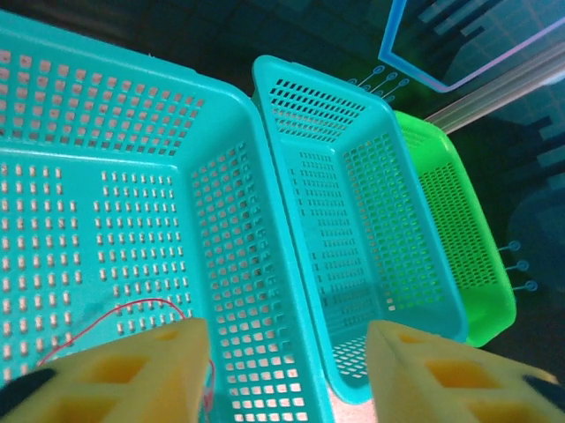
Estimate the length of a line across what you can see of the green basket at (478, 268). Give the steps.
True size ≈ 37.8 cm
Edge pixels: (429, 123), (495, 335)
Size in pixels = sqrt((495 - 429)^2 + (335 - 123)^2) = 222 px
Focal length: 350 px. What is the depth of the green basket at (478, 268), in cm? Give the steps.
Depth = focal length * true size / size in pixels = 350 * 37.8 / 222 = 59.6 cm
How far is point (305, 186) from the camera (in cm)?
48.9
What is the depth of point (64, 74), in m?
0.239
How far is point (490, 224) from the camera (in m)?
0.648
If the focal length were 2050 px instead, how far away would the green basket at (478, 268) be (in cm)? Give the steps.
Depth = focal length * true size / size in pixels = 2050 * 37.8 / 222 = 349.1 cm
